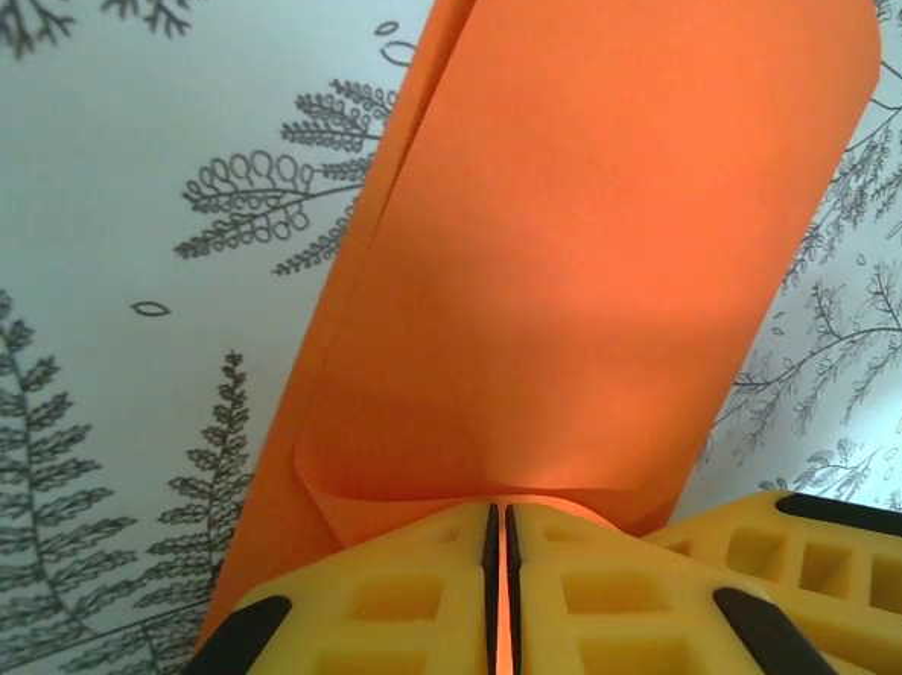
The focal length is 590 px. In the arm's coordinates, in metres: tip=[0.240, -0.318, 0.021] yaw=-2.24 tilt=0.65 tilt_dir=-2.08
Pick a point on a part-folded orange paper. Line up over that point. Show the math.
Part-folded orange paper: pixel (624, 123)
Spot straight below the gripper: (478, 505)
Offset right in the picture ≈ 0.028 m
Offset up in the picture ≈ 0.060 m
Picture right, in the arm's axes = (cos(yaw), sin(yaw)) = (cos(-2.24), sin(-2.24)) = (-0.620, -0.784)
Picture up, in the arm's axes = (-sin(yaw), cos(yaw)) = (0.784, -0.620)
Move = offset right · picture right + offset up · picture up = 0.028 · (-0.620, -0.784) + 0.060 · (0.784, -0.620) = (0.030, -0.059) m
Target = tip + move = (0.240, -0.318) + (0.030, -0.059) = (0.270, -0.377) m
Length of the move = √(0.030² + (-0.059)²) = 0.066 m
Lined up before the move (within 0.02 m)? 0.066 ≥ 0.02, so no
